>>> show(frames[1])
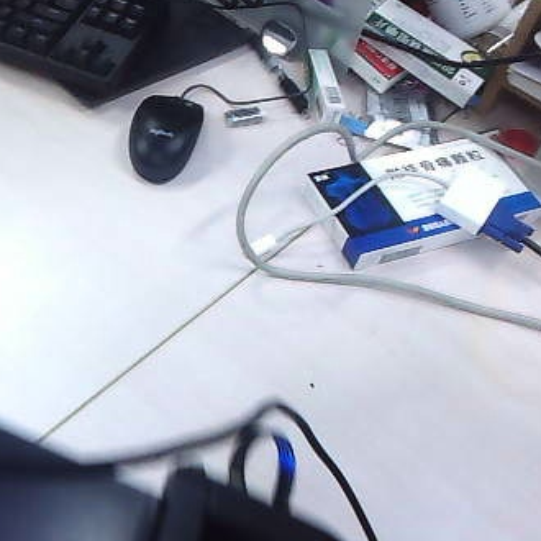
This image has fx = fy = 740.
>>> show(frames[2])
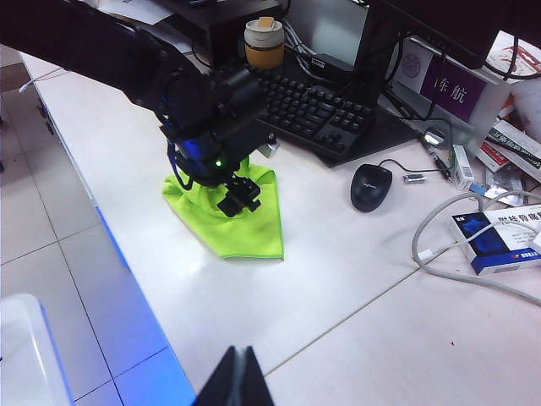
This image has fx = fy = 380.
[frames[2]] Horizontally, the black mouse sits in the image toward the right.
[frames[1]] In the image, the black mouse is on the left.
